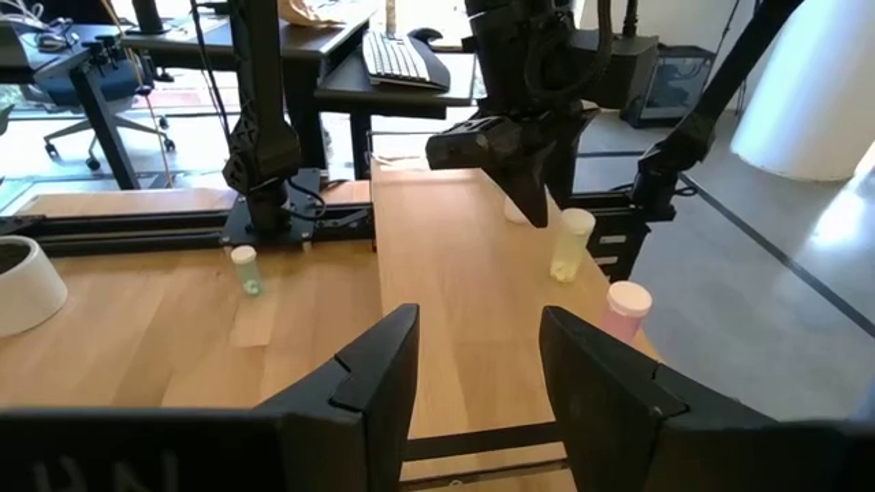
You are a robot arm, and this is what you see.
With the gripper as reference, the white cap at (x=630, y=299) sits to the right.
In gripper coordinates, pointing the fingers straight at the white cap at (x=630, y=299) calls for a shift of 10.9 centimetres to the right and 6.9 centimetres down.
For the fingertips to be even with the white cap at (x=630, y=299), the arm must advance 15.5 centimetres.
